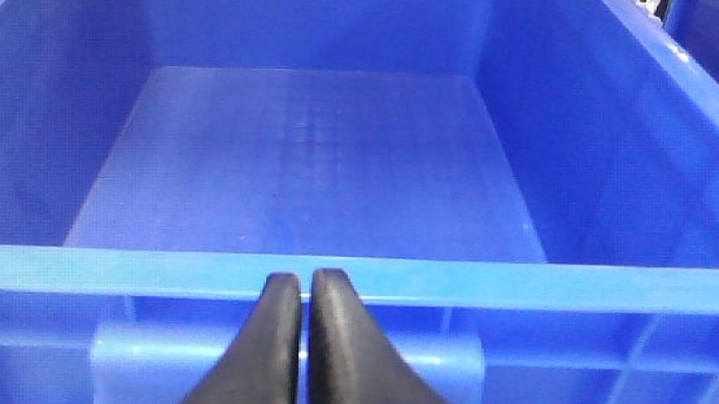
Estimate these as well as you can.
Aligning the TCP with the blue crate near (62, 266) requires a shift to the left.
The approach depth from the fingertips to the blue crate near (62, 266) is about 4.9 cm.
